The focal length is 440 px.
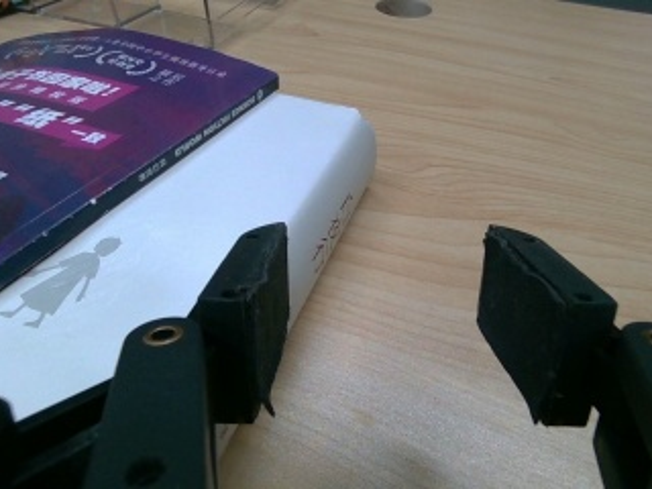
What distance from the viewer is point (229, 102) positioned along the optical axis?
0.580 feet

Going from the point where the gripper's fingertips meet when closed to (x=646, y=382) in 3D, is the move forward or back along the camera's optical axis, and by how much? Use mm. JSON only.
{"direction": "back", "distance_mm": 54}

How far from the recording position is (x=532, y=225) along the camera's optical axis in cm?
19.4

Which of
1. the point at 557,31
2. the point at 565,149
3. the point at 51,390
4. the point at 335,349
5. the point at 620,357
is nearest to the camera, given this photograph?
the point at 620,357

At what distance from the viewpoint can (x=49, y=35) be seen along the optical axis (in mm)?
240

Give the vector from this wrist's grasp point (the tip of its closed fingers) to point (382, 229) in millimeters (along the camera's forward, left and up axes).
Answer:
(80, -10, 13)

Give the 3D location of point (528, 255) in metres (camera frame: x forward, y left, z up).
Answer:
(0.084, -0.040, -0.002)

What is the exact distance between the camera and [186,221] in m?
0.140

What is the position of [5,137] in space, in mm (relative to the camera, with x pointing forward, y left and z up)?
(157, 110, 37)

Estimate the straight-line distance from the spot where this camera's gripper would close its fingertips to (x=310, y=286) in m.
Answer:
0.049

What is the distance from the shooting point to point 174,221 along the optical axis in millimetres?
140

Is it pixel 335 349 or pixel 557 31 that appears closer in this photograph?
pixel 335 349

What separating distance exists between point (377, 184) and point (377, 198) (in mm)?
11

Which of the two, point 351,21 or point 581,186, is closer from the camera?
point 581,186

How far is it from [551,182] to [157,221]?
0.600 ft

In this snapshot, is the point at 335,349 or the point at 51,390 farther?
the point at 335,349

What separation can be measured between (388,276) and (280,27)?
26.0 cm

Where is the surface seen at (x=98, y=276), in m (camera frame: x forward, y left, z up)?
(0.125, 0.063, -0.009)

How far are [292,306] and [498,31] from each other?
1.060 feet

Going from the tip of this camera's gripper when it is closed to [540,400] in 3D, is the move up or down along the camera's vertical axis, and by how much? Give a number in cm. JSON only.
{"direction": "down", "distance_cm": 2.1}

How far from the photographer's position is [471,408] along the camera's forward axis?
0.137 metres

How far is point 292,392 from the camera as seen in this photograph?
5.56 inches

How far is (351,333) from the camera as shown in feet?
0.512

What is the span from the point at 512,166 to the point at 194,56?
0.164 m

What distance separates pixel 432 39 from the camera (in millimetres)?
336

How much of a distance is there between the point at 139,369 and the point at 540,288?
6.6 centimetres

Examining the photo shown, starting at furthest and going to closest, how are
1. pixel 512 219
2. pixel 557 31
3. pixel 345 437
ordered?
pixel 557 31, pixel 512 219, pixel 345 437
